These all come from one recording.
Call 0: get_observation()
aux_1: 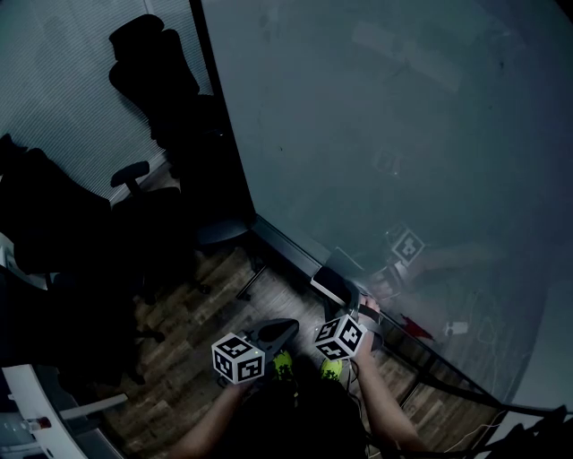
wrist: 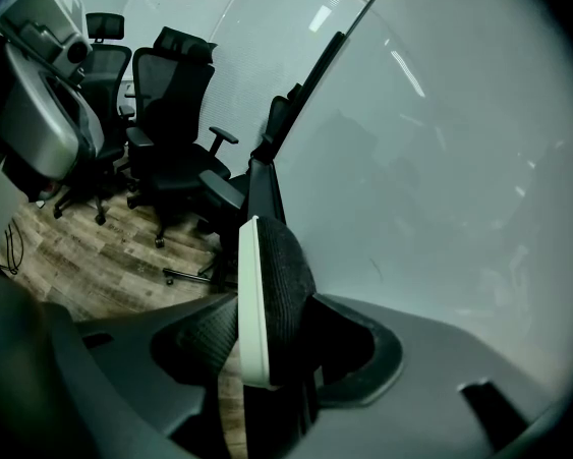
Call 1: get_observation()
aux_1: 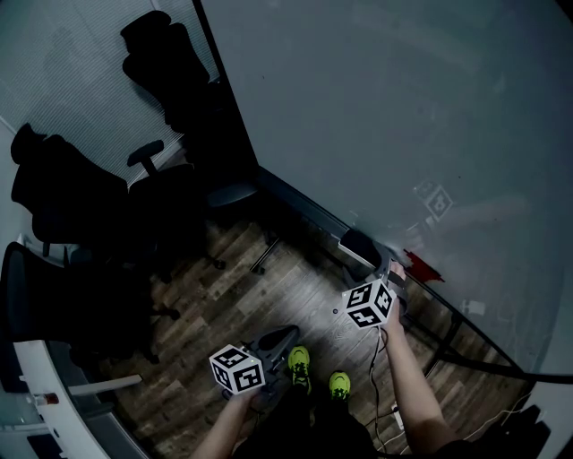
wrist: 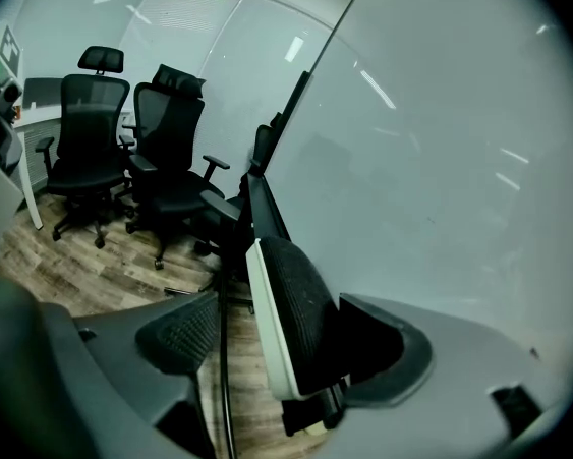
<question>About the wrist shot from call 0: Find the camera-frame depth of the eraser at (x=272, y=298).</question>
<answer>3.4 in</answer>
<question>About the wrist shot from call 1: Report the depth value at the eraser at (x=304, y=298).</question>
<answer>3.7 in</answer>
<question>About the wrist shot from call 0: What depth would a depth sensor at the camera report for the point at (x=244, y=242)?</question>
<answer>4.3 in</answer>
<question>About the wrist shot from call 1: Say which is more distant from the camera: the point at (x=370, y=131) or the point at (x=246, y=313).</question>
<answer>the point at (x=246, y=313)</answer>
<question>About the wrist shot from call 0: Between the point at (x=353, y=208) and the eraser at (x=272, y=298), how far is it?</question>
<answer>3.1 in</answer>
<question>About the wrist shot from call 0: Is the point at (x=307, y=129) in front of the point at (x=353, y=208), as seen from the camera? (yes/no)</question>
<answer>no</answer>
